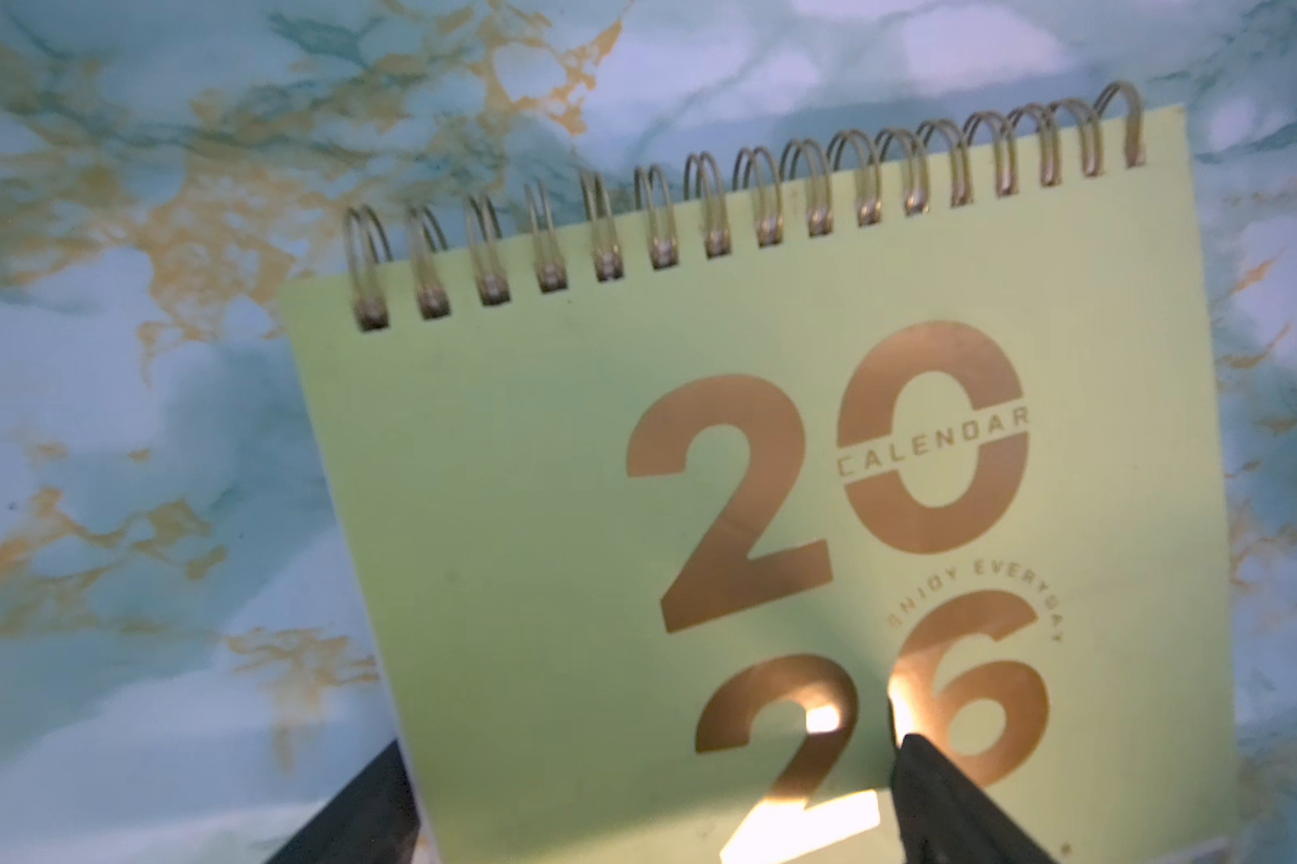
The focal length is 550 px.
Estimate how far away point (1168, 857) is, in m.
0.127
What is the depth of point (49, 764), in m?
0.088
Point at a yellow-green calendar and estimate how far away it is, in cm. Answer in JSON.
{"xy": [773, 454], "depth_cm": 9.5}
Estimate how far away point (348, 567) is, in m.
0.093
